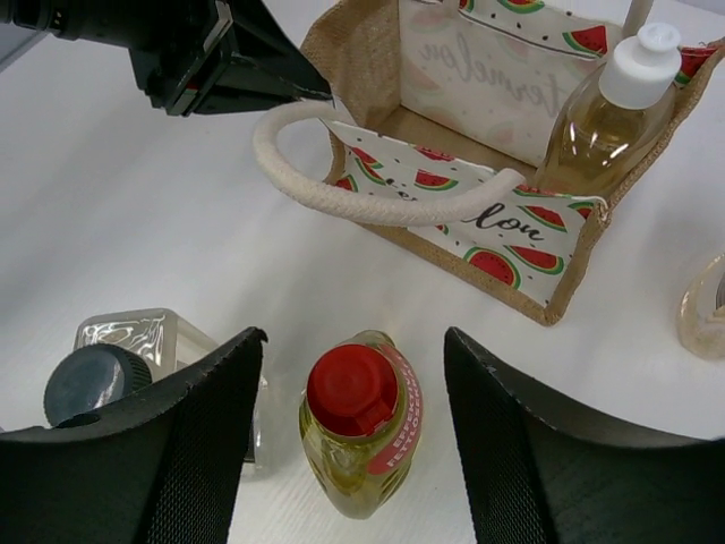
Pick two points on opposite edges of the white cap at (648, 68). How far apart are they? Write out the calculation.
Actual size ≈ 3.0 cm
Opposite edges: (615, 48), (671, 82)
Apparent size = √((671 − 615)² + (82 − 48)²) = 66 px
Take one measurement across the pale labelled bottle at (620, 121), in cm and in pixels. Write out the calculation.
Actual size ≈ 5.1 cm
Opposite edges: (580, 85), (651, 149)
Apparent size = √((651 − 580)² + (149 − 85)²) = 96 px
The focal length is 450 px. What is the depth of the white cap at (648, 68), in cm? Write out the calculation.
Distance = focal length × actual size / apparent size = 450 × 3.0 / 66 = 20.5 cm
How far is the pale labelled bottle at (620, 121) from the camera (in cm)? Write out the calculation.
Distance = focal length × actual size / apparent size = 450 × 5.1 / 96 = 23.9 cm
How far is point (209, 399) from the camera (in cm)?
9.8
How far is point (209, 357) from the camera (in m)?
0.12
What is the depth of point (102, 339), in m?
0.19
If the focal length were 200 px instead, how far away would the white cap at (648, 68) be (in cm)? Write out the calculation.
Distance = focal length × actual size / apparent size = 200 × 3.0 / 66 = 9.1 cm
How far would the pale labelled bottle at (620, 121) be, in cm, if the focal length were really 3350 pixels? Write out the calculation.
Distance = focal length × actual size / apparent size = 3350 × 5.1 / 96 = 178.0 cm
